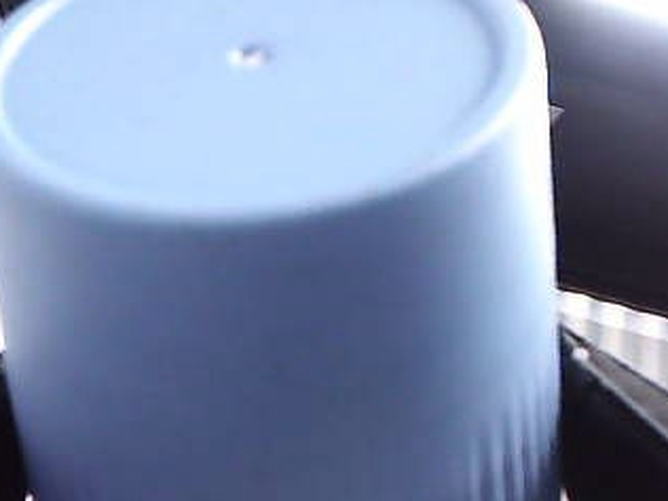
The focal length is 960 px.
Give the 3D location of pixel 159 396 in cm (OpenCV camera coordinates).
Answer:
(-1.5, 1.3, 8.5)

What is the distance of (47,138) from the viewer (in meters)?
0.08

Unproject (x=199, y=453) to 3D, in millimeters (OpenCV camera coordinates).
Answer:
(-12, 18, 87)

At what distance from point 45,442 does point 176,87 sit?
39 mm

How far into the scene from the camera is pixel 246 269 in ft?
0.26

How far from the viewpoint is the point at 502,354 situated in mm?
94

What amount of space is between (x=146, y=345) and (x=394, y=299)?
0.86 inches

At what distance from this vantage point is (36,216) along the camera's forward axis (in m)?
0.08

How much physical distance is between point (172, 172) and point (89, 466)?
32mm

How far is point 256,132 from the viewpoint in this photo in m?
0.08

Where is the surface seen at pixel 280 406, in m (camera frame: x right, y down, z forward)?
(-0.005, 0.014, 0.085)

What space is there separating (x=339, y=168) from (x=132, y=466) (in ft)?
0.11

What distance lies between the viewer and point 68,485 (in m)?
0.10

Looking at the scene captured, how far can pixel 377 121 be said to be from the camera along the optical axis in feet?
0.28

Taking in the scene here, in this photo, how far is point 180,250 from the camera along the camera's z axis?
0.08 metres

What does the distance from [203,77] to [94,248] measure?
0.02m

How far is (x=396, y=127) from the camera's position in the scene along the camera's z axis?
8.4 centimetres

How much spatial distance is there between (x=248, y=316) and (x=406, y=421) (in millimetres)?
19
